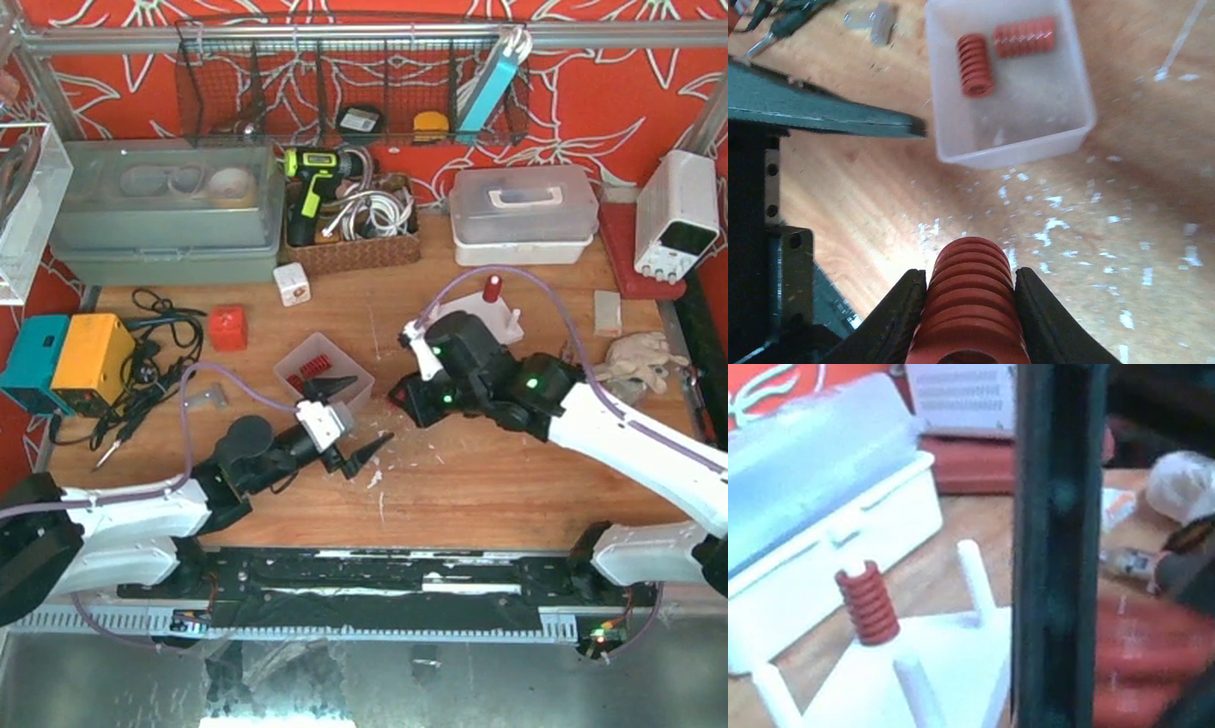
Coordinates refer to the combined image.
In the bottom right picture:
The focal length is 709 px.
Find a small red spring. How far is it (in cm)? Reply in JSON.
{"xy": [866, 604], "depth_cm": 46.5}
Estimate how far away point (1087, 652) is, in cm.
8.5
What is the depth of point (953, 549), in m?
0.628
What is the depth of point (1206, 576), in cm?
12.6
